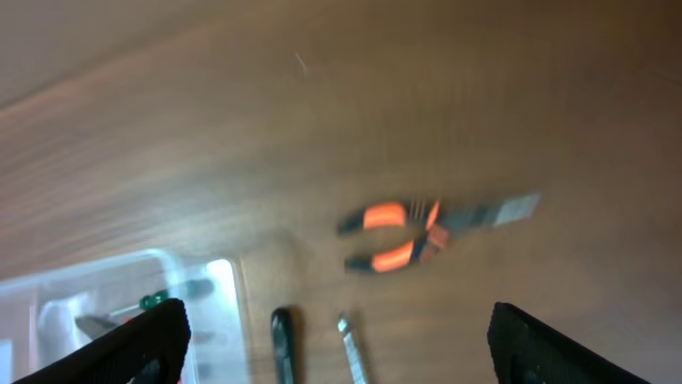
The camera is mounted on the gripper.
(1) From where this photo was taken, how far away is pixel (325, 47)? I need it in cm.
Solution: Somewhere near 37.0 centimeters.
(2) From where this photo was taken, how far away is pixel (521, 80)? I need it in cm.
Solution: Somewhere near 31.0 centimeters.
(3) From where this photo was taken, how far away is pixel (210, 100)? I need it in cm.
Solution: Somewhere near 39.9 centimeters.
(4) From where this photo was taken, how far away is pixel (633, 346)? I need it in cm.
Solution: Somewhere near 25.7 centimeters.
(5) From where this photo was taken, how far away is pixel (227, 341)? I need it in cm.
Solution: Somewhere near 34.6 centimeters.
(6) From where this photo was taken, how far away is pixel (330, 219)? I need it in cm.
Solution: Somewhere near 33.7 centimeters.
